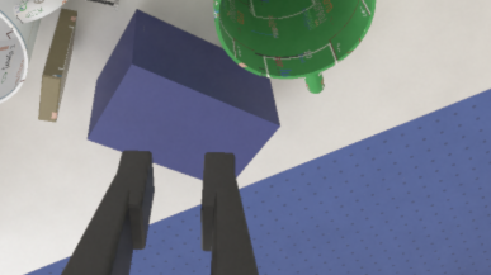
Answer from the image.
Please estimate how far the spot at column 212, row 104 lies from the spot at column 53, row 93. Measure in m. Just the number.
0.088
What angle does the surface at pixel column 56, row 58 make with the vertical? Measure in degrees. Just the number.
0
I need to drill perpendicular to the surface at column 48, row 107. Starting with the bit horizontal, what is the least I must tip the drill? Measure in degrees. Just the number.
90
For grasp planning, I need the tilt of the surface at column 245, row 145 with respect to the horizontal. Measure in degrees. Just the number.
0
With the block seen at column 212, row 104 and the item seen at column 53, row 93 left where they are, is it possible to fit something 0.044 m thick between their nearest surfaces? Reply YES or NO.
NO
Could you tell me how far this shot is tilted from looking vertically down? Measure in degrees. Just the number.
43
